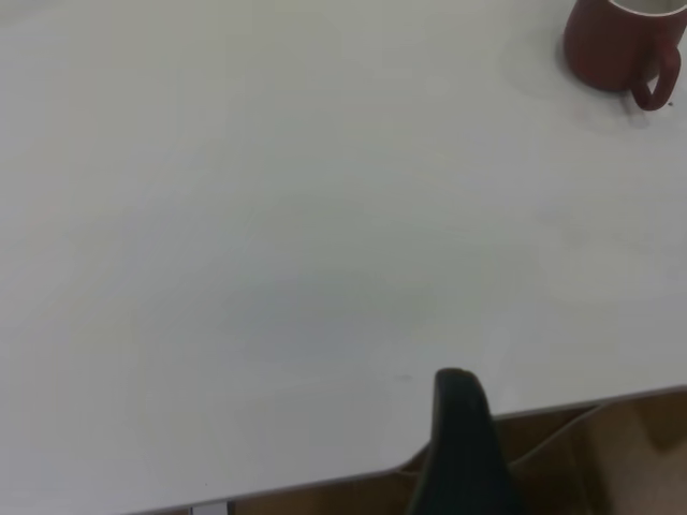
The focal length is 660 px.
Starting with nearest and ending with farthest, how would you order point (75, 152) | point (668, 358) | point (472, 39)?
point (668, 358) < point (75, 152) < point (472, 39)

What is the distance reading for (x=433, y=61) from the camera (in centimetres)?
61.4

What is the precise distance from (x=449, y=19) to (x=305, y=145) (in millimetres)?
196

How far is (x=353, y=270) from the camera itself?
0.52 m

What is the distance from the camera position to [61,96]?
60.2 cm

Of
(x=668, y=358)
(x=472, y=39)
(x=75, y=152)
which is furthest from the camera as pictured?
(x=472, y=39)

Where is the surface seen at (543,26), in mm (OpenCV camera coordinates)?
(183, -227, 629)

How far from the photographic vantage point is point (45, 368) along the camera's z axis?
49.3cm

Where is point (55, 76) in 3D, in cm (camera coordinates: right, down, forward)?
(-27.2, -17.4, 61.2)

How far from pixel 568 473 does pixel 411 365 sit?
935 mm

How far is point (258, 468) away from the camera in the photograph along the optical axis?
0.46 metres

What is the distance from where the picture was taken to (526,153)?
569 millimetres

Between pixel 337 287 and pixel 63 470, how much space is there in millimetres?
234

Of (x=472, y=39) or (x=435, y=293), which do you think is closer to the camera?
(x=435, y=293)

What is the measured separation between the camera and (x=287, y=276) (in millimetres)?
523

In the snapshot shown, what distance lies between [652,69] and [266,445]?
0.43 m

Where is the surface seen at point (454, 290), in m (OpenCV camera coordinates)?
(0.081, 0.020, 0.516)

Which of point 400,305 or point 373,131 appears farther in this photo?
point 373,131

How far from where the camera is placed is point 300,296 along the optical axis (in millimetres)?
515

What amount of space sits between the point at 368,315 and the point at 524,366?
122 mm

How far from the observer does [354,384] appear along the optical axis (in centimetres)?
48.5

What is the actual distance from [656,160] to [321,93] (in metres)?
0.30

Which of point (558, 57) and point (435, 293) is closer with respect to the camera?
point (435, 293)
